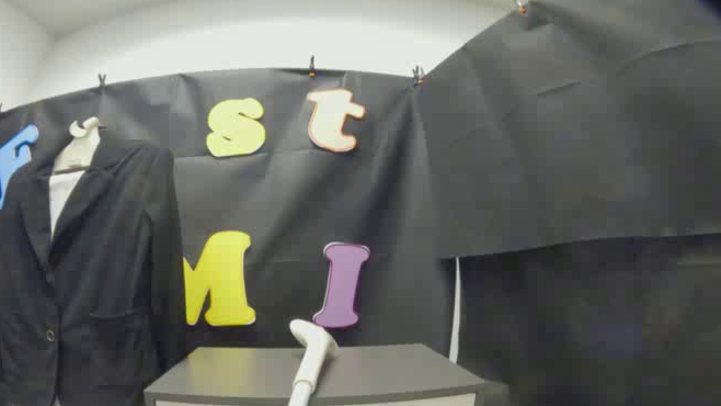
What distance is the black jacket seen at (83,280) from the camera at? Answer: Looking through the camera, the black jacket seen at (83,280) is about 47.4 cm away.
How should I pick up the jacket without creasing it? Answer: Lift it by the hanger's hook.
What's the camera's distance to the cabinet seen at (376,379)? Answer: The distance from the camera to the cabinet seen at (376,379) is 50.0 cm.
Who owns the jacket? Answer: I can't tell that from the photo.
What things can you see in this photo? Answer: A dark jacket on a hanger, colourful letters on a black sheet held up by clips, and a grey-topped cabinet with a white handle-like object in front of it.
